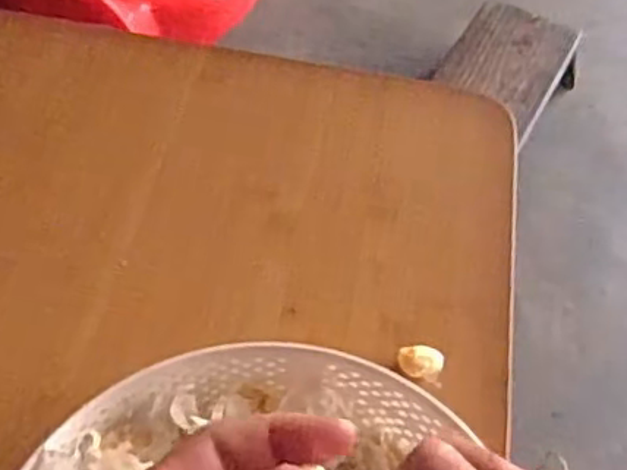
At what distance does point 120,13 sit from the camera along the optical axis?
89.1 centimetres

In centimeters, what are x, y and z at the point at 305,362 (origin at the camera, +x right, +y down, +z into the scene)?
(-0.4, 6.1, 41.5)

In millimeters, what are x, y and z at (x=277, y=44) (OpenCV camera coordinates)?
(-58, -309, 1321)

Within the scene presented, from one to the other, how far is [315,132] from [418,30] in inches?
32.91

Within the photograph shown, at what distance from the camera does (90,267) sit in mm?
503

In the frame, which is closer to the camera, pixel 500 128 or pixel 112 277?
pixel 112 277

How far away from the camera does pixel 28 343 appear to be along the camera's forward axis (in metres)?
0.47

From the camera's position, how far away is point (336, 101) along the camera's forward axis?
58.1cm

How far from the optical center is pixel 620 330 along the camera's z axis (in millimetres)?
1042

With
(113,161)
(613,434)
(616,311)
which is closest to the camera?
(113,161)

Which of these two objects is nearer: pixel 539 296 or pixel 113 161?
pixel 113 161

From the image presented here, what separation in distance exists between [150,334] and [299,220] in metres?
0.12

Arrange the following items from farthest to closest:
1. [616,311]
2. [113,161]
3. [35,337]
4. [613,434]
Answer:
[616,311] → [613,434] → [113,161] → [35,337]

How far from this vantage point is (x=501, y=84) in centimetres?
113.2

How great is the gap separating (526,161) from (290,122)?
669 millimetres

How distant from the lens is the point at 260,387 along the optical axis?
432mm

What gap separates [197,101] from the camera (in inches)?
22.89

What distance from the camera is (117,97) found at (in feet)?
1.92

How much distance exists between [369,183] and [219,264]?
0.11 m

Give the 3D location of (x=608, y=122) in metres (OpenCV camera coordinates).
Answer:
(0.447, -0.172, 1.247)

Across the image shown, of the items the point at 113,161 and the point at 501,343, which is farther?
the point at 113,161

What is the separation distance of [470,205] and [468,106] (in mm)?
91

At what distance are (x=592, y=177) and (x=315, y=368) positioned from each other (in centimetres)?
87.5
